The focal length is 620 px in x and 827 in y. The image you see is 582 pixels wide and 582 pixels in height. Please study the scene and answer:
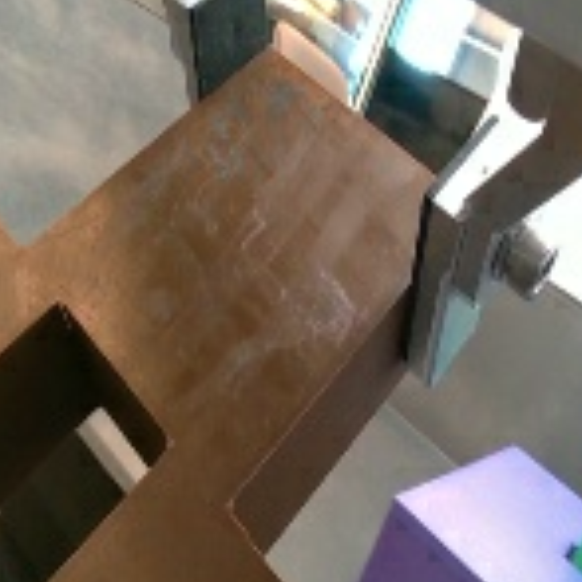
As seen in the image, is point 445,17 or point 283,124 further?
point 445,17

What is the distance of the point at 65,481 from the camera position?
0.191m

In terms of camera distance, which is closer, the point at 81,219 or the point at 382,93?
the point at 81,219

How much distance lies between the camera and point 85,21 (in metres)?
0.464

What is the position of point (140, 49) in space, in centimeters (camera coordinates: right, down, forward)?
(-12.1, -14.5, 51.1)

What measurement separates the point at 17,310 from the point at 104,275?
16 mm

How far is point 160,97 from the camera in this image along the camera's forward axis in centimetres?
51.9

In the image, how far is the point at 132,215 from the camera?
12.3 cm

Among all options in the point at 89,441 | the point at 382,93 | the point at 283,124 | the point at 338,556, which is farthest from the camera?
the point at 382,93

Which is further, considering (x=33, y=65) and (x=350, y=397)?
(x=33, y=65)

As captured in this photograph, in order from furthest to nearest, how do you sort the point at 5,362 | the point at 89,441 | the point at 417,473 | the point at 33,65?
1. the point at 417,473
2. the point at 33,65
3. the point at 89,441
4. the point at 5,362

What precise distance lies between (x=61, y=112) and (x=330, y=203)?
347mm

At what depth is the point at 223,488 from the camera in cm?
9.4

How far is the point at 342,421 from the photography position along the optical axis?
0.386 feet

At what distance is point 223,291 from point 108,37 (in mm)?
415

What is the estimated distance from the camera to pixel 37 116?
1.323 feet

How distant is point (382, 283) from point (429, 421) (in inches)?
18.40

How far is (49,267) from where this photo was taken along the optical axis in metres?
0.117

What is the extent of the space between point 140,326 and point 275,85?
0.055 m

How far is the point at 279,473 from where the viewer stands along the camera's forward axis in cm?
10.4

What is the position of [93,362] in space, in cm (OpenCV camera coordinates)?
(-3.7, 1.0, 11.6)

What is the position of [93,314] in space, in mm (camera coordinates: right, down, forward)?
(-36, 3, 111)
